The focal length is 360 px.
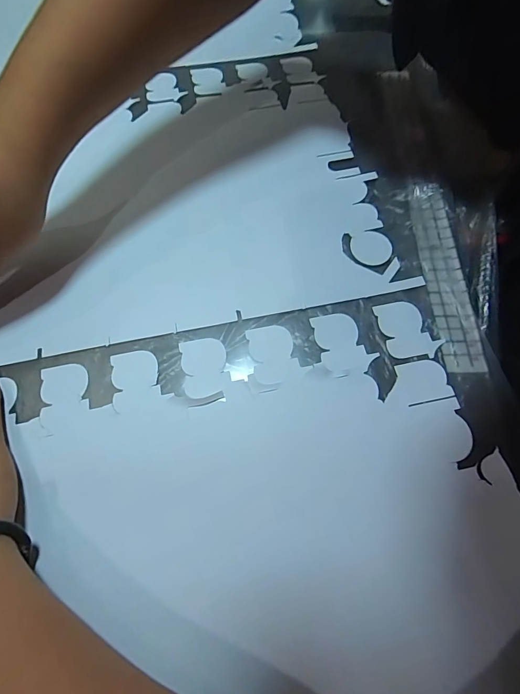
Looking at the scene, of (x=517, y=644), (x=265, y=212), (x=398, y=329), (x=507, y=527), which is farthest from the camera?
(x=265, y=212)

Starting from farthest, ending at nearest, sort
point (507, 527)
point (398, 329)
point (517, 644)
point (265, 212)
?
point (265, 212)
point (398, 329)
point (507, 527)
point (517, 644)

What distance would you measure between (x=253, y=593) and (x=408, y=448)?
0.405 feet

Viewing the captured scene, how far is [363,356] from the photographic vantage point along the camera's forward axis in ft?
0.819

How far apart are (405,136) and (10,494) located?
40.5 centimetres

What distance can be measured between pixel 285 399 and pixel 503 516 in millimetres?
142

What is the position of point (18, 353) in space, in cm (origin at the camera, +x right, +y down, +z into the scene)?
(-16.7, 0.5, 25.2)

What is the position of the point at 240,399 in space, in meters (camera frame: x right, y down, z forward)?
(-0.013, 0.034, 0.238)

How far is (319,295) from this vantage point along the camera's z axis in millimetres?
269

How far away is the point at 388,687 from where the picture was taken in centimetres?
18.2

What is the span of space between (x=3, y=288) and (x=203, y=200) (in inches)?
6.54

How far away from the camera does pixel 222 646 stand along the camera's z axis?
0.612ft

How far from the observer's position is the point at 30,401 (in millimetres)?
239

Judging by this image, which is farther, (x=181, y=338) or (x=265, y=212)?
(x=265, y=212)

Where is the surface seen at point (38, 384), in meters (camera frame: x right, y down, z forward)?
(-0.148, 0.025, 0.243)

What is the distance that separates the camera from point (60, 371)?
246 mm

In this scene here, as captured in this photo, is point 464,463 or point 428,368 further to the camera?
point 428,368

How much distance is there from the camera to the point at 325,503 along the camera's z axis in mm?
223

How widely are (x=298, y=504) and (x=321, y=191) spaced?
244mm

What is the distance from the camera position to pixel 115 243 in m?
0.287

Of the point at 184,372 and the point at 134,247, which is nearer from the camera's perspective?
the point at 184,372

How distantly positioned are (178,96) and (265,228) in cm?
17.8

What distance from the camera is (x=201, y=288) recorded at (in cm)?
27.0
